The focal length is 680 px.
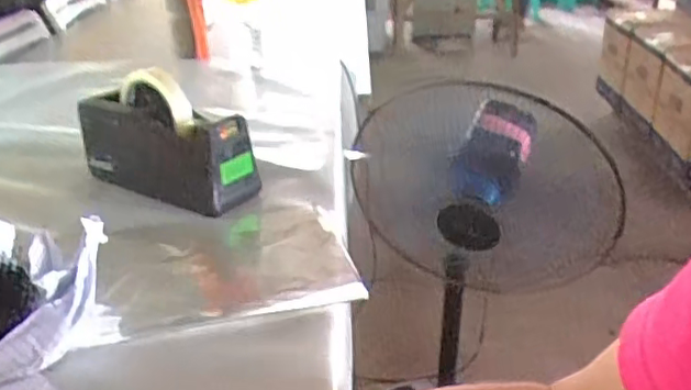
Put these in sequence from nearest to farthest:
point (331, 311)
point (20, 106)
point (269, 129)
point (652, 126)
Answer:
point (331, 311), point (269, 129), point (20, 106), point (652, 126)

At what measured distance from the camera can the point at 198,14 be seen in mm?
1189

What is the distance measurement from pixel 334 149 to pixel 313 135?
0.044 metres

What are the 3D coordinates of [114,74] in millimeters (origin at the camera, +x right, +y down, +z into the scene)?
(-396, -207, 1158)

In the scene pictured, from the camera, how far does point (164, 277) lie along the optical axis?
0.622 metres

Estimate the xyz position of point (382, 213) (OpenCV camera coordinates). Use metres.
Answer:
(0.065, 0.032, 1.174)

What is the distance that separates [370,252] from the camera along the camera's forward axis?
4.169 ft

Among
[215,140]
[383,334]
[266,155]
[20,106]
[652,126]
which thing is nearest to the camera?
[215,140]

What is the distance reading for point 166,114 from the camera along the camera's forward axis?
2.211 ft

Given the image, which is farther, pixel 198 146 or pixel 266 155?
pixel 266 155

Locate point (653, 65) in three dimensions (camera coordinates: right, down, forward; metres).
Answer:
(0.923, -0.389, 2.027)

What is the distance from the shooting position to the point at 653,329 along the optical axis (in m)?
0.297

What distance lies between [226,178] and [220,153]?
30 mm

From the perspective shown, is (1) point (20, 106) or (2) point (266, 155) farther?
(1) point (20, 106)

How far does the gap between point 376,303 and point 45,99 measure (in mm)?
743

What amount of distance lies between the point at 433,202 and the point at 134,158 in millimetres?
607

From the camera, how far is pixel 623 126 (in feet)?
6.498

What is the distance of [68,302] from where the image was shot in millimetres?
460

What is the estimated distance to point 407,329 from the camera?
4.851 feet

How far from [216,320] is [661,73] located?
1.880 m

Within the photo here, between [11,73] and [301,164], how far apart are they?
0.707 meters

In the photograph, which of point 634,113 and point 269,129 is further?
point 634,113

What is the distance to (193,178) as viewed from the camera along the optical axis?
26.09 inches
